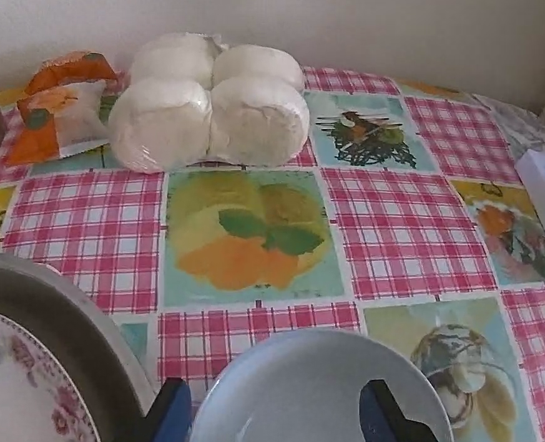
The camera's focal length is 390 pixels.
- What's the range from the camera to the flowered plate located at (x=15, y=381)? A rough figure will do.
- 14cm
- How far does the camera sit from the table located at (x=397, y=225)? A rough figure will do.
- 28cm
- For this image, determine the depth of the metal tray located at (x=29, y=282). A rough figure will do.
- 16cm
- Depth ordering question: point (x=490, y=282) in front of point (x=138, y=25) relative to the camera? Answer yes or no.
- Yes
